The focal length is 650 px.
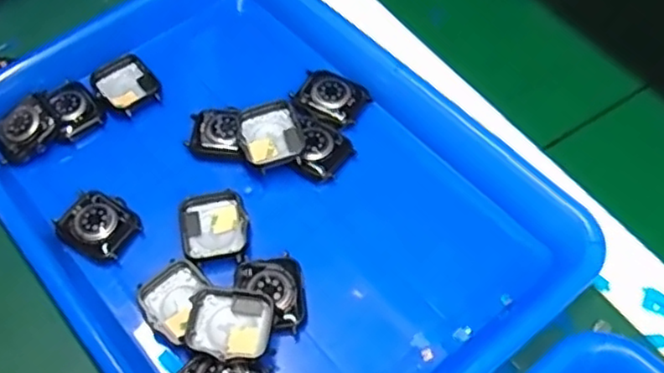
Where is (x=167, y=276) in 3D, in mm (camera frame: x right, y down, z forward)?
(-91, 50, 349)

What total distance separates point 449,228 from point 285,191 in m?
0.10

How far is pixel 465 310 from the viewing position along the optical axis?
0.36m

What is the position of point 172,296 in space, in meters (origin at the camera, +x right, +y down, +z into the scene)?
(-0.089, 0.061, 0.349)

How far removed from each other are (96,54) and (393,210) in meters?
0.23

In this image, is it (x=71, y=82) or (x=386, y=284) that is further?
(x=71, y=82)

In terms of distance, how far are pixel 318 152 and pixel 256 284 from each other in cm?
9.5

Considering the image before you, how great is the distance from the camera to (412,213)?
1.297 ft

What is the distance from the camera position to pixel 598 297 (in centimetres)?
36.7

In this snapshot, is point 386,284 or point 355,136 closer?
point 386,284

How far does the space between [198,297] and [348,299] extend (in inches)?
3.25

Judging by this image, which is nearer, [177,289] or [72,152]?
[177,289]

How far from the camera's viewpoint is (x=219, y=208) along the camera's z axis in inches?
14.79

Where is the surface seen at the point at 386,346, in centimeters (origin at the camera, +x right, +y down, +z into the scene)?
(2.8, 8.5, 34.2)

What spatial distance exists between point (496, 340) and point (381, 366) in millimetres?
59

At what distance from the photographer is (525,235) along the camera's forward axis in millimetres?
382

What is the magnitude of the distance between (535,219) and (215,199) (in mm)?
185

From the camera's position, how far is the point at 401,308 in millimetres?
357

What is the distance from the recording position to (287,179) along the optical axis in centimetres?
39.5

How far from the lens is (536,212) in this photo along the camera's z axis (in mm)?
392

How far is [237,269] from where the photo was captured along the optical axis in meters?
0.35
